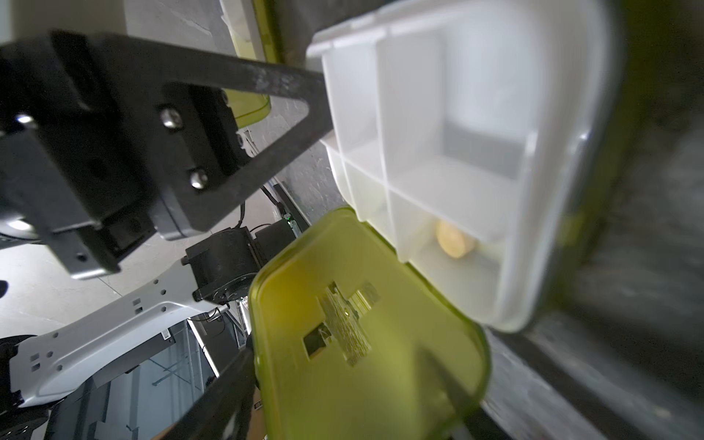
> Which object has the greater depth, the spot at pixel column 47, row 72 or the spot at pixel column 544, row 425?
The spot at pixel column 544, row 425.
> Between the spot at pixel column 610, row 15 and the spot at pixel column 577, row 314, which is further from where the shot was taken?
The spot at pixel column 577, row 314 is the more distant one.
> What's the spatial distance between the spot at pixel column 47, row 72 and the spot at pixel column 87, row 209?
About 36 mm apart.
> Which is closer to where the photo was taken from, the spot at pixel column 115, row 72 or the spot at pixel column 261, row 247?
The nearer one is the spot at pixel column 115, row 72.
